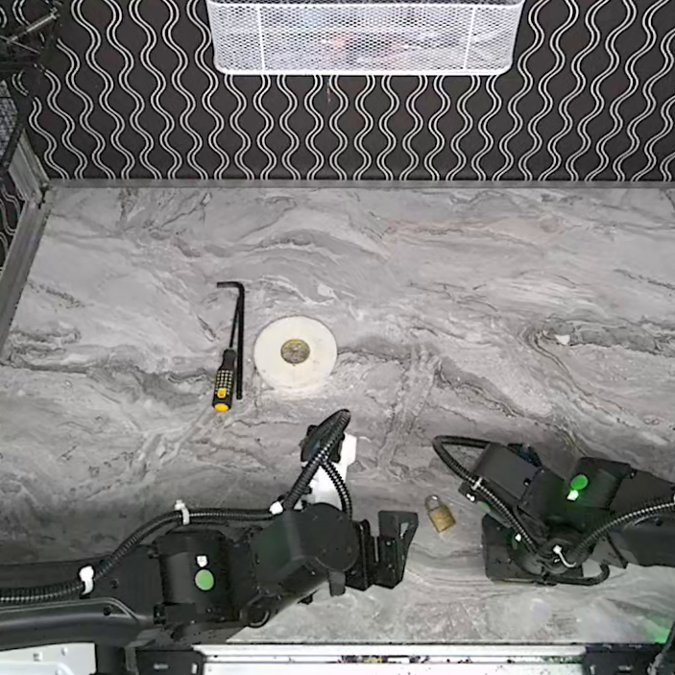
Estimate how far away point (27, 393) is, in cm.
98.1
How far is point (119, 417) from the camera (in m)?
0.956
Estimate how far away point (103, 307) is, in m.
1.068
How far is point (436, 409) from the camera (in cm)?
96.6
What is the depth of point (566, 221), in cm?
117.6
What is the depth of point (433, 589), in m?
0.824
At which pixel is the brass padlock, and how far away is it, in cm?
(443, 519), 87.4 cm
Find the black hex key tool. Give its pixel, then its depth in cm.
(230, 367), 98.9 cm
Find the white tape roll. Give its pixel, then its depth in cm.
(273, 367), 99.5 cm
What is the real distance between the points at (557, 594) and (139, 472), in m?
0.523
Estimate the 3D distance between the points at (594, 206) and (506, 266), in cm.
20.8
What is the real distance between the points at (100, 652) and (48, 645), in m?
0.158
